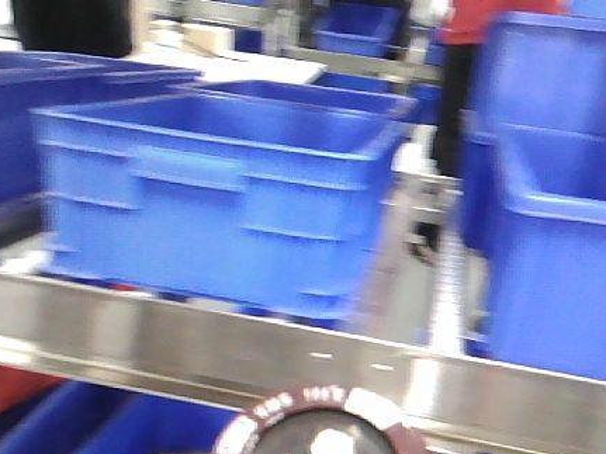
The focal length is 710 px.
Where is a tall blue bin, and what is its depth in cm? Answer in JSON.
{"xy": [242, 200], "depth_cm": 65.6}
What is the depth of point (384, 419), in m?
0.11
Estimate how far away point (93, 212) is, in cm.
69.1
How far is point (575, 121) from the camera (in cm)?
100.9
